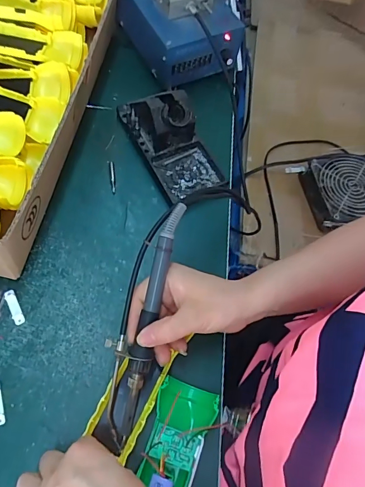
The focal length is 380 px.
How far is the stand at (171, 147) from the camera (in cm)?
43.7
